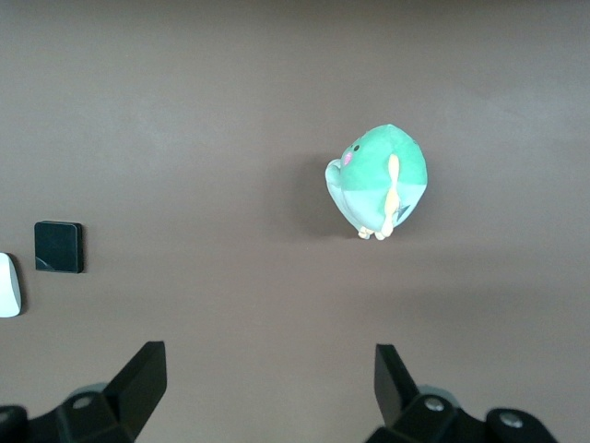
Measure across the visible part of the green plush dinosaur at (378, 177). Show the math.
Physical size ≈ 10.9 cm
Edges: (350, 144), (409, 215)
Size in the image = √((409 − 350)² + (215 − 144)²) = 92 px
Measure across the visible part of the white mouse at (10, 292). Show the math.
Physical size ≈ 9.8 cm
Edges: (10, 259), (10, 316)
Size in the image = 316 − 259 = 57 px
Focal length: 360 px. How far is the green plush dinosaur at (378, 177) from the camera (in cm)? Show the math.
Depth = focal length × physical size ÷ size in the image = 360 × 10.9 ÷ 92 = 42.7 cm
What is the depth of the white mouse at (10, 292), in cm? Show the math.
Depth = focal length × physical size ÷ size in the image = 360 × 9.8 ÷ 57 = 61.9 cm
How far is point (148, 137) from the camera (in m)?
0.578
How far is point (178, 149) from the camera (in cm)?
58.0
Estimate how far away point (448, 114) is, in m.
0.566
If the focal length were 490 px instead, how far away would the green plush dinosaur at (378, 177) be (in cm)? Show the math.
Depth = focal length × physical size ÷ size in the image = 490 × 10.9 ÷ 92 = 58.1 cm
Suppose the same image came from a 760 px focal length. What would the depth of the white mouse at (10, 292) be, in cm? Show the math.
Depth = focal length × physical size ÷ size in the image = 760 × 9.8 ÷ 57 = 130.7 cm
